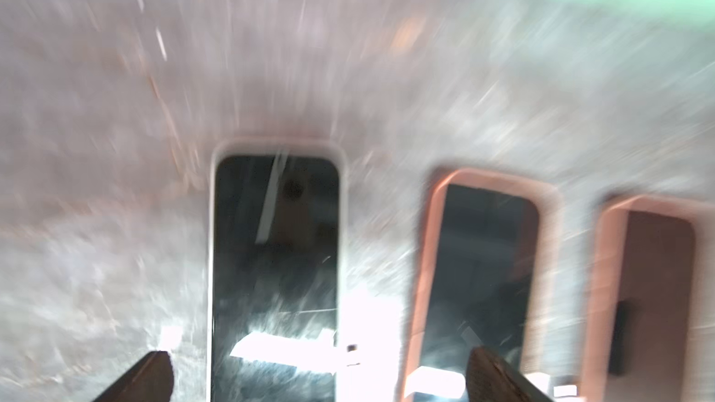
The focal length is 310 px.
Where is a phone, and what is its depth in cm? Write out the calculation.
Location: (275, 191)
Edge pixels: (211, 289), (337, 292)
Apparent span = √((337 - 211)² + (292 - 289)²) = 126 px
Real span ≈ 7.2 cm
Depth = focal length · real span / apparent span = 310 · 7.2 / 126 = 17.7 cm
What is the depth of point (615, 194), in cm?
20.1
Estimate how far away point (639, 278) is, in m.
0.194
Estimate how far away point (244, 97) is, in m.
0.179
